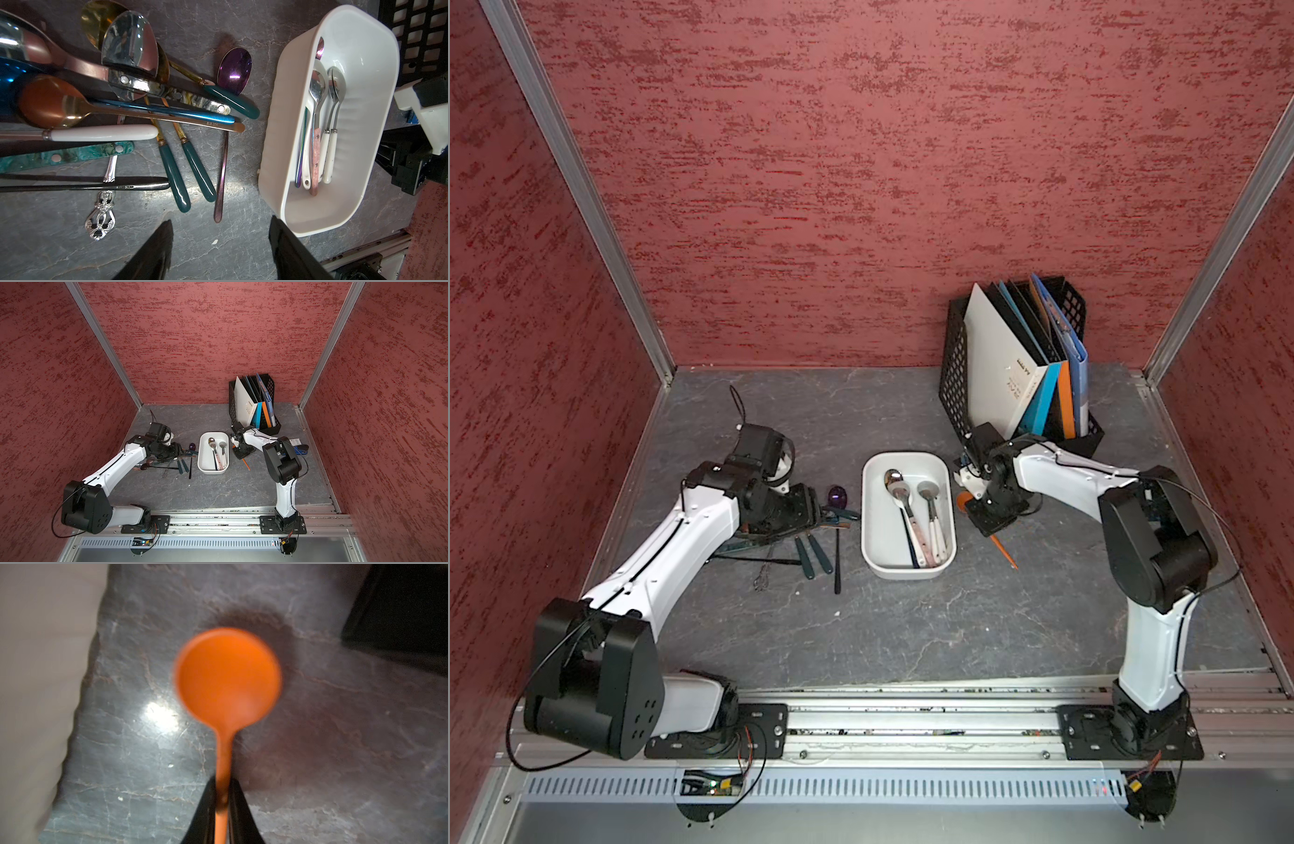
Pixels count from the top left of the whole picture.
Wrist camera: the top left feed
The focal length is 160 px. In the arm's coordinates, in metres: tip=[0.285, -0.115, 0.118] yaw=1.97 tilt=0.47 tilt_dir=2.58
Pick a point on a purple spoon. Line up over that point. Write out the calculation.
Purple spoon: pixel (234, 68)
Going straight down, the gripper lands at: (190, 169)
Error right in the image: about 0.047 m
Error up in the image: about 0.104 m
Image right, in the arm's axes = (cos(yaw), sin(yaw)) = (cos(1.97), sin(1.97)) = (-0.389, 0.921)
Image up, in the arm's axes = (-sin(yaw), cos(yaw)) = (-0.921, -0.389)
Move = error right * image right + error up * image up = 0.047 * (-0.389, 0.921) + 0.104 * (-0.921, -0.389) = (-0.114, 0.003) m
New position = tip + move = (0.285, -0.115) + (-0.114, 0.003) = (0.171, -0.112) m
Length of the move = sqrt((-0.114)^2 + 0.003^2) = 0.114 m
Lined up to begin with (within 0.02 m)? 0.114 >= 0.02, so no
